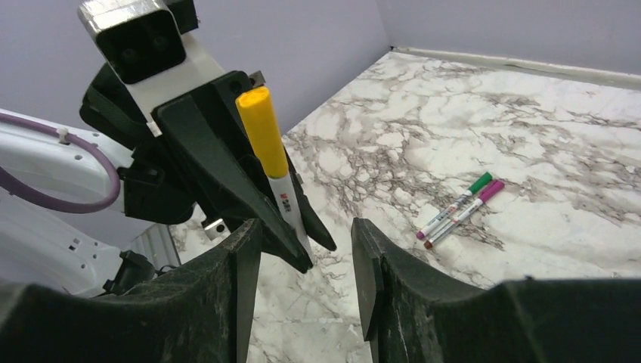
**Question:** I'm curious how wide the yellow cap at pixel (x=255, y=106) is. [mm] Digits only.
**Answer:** 12

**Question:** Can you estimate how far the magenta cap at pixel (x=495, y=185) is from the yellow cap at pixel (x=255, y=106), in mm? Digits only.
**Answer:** 426

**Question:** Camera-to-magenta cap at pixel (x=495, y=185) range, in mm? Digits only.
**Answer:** 450

